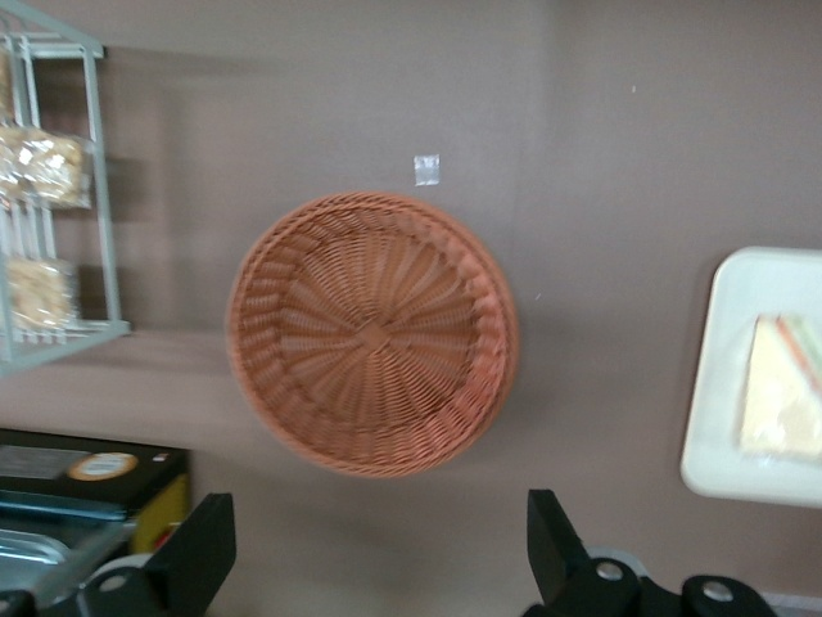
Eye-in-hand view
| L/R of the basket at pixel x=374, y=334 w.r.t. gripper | left |
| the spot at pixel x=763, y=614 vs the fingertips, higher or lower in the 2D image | lower |
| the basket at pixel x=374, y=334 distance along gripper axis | 0.374 m |
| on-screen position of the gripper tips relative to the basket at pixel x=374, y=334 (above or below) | below |
